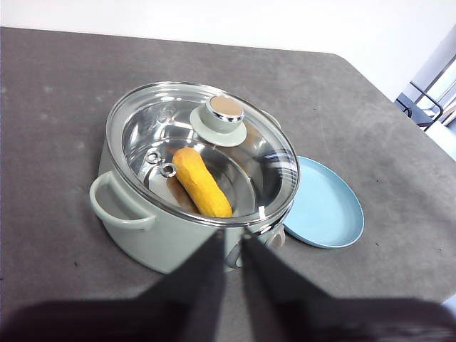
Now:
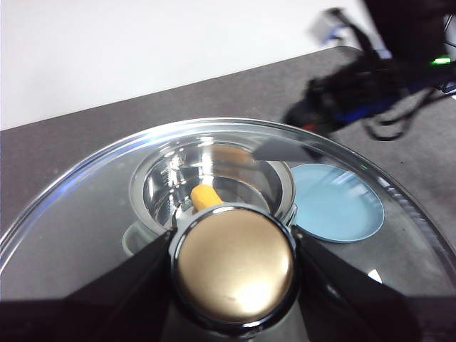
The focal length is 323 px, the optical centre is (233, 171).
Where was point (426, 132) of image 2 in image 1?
[400, 157]
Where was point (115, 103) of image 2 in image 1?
[90, 34]
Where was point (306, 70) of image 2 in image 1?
[299, 66]
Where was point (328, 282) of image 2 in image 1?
on the gripper
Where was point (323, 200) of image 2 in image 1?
[304, 199]
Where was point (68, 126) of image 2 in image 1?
[28, 42]
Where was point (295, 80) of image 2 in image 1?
[288, 72]
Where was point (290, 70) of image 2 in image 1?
[284, 61]
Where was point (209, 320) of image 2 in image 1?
moved
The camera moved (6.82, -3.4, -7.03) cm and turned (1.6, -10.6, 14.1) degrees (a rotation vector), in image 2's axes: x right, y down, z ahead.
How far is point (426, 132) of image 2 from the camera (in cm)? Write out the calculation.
In image 1: (400, 157)
Lens distortion: small
Without the rotation = (400, 157) rotated by (-1.6, 10.6, -14.1) degrees = (475, 112)
Shift in x = 475 − 426 = 49 px
Pixels from centre = 475 − 233 = 242 px
Depth = (focal length × move right − pixels from centre × move ahead) ÷ shift = (323 × 6.82 − 242 × (-7.03)) ÷ 49 = (2202.86 − (-1701.26)) ÷ 49 = 3904.12 ÷ 49 = 79.7 cm
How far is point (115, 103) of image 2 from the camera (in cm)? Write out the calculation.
In image 1: (90, 34)
Lens distortion: small
Without the rotation = (90, 34) rotated by (-1.6, 10.6, -14.1) degrees = (132, 82)
Shift in y = 82 − 103 = -21 px
Pixels from centre = 82 − 171 = -89 px
Depth = (focal length × move down − pixels from centre × move ahead) ÷ shift = (323 × (-3.4) − (-89) × (-7.03)) ÷ (-21) = (-1098.2 − 625.67) ÷ (-21) = -1723.87 ÷ (-21) = 82.1 cm
